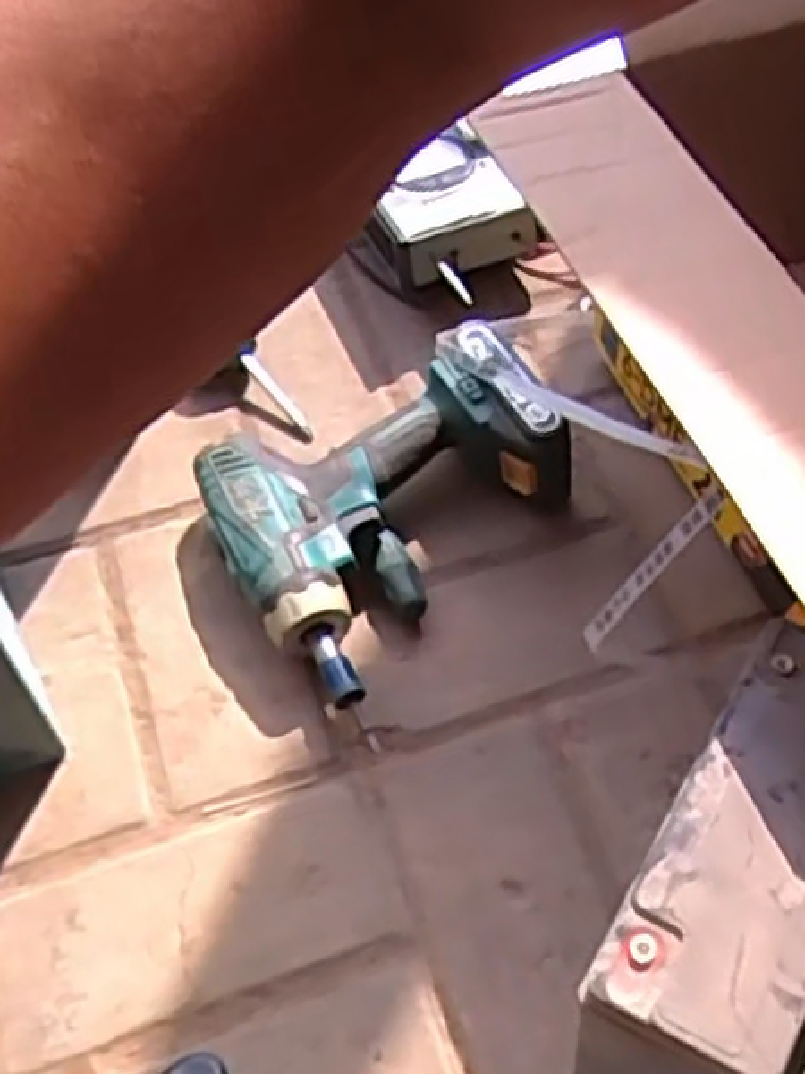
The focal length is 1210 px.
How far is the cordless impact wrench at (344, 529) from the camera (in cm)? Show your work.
Edges: (251, 605), (563, 417)
Physical span across the view ≈ 21.6 cm
Span in the image = √((563 − 251)² + (605 − 417)²) = 364 px
Depth = focal length × physical span ÷ span in the image = 1210 × 21.6 ÷ 364 = 71.8 cm
